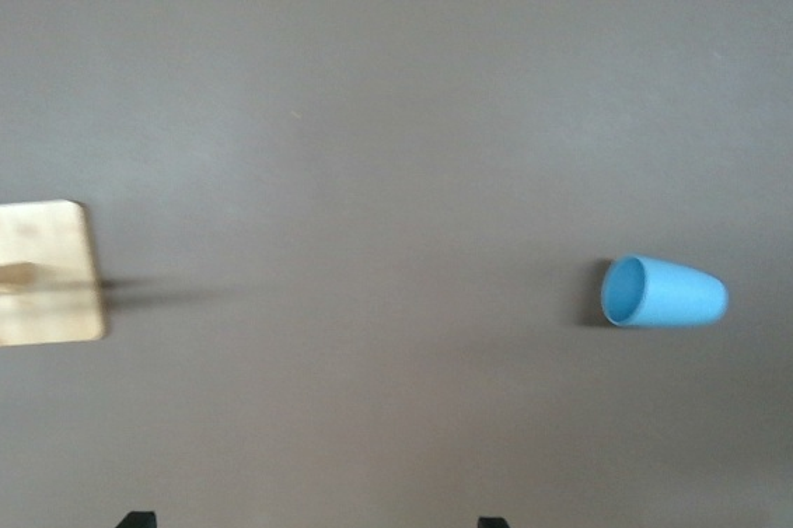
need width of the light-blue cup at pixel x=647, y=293 Maybe 7.2 centimeters.
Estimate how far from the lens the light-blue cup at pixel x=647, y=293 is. 56.4 centimeters, roughly.
